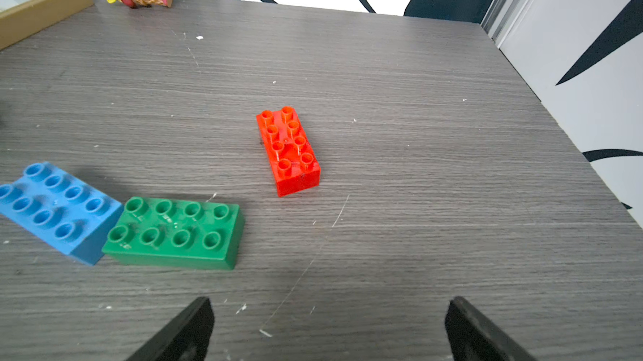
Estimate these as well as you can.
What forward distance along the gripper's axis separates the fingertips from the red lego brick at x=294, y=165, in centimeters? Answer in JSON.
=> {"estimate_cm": 8.6}
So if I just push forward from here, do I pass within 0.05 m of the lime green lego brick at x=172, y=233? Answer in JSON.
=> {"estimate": false}
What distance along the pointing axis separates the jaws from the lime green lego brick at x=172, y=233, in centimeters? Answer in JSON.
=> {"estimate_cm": 4.3}
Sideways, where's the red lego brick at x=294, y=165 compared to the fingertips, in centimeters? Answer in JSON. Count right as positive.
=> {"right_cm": -2.8}
